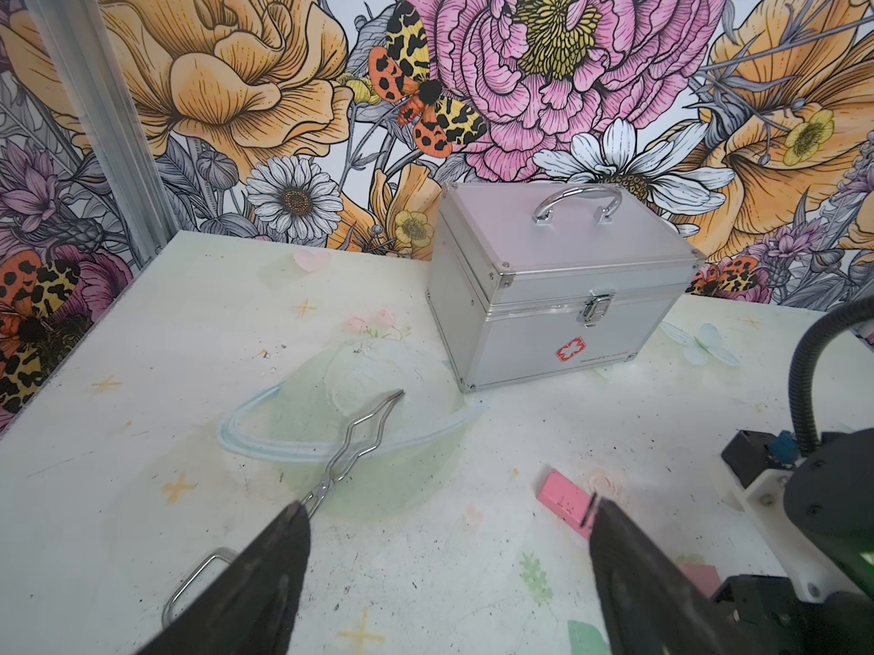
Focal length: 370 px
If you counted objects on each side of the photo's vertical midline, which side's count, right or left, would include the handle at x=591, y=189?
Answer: right
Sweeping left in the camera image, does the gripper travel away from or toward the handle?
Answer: away from
